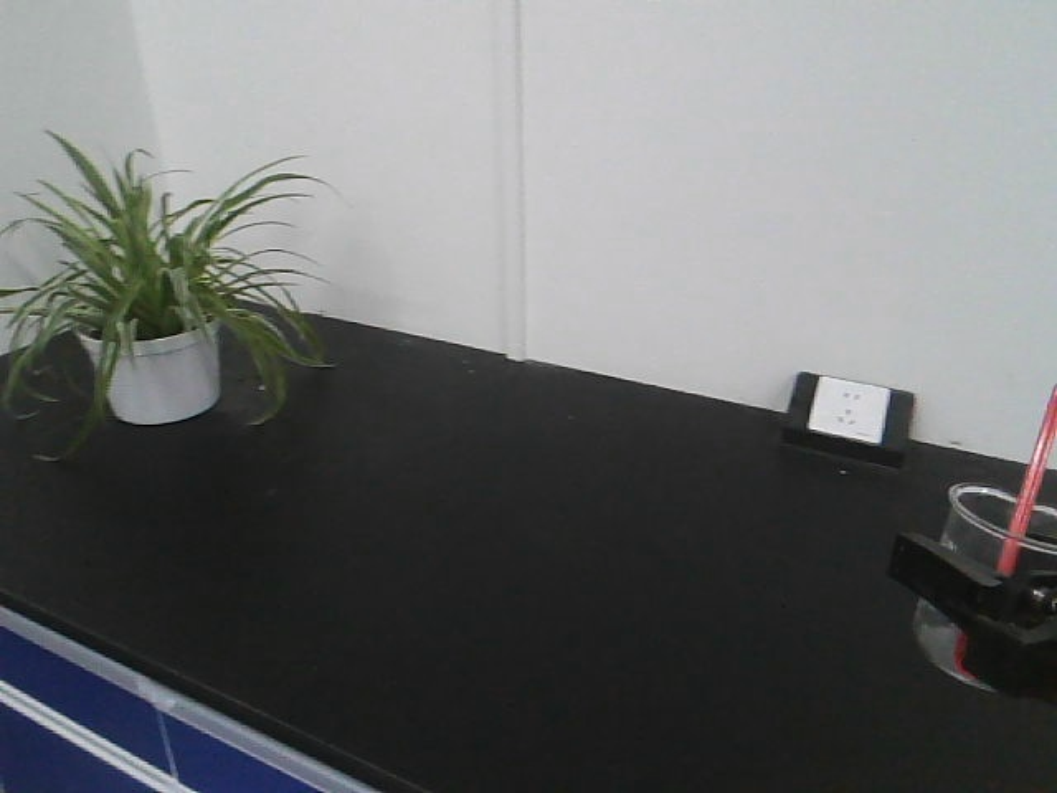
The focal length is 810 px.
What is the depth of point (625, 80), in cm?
108.1
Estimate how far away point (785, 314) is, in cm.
110.4
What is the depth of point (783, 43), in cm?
98.4
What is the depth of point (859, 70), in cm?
95.8
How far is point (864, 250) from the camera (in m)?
1.033
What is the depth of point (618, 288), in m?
1.195
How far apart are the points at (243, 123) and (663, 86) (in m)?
0.770
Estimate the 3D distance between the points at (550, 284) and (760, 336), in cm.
32.6
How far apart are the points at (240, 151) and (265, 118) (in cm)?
9.3
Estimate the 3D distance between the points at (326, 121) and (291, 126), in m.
0.076
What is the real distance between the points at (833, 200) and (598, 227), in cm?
32.0
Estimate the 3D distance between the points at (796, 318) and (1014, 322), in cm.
25.4
